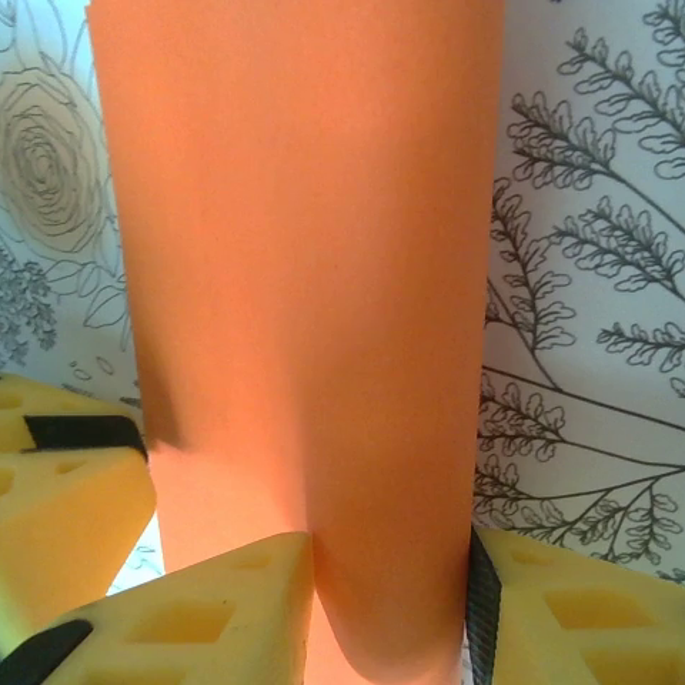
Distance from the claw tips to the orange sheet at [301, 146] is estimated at 6.7 cm.
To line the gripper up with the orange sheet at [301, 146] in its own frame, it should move 1.3 cm to the left and 6.3 cm up.
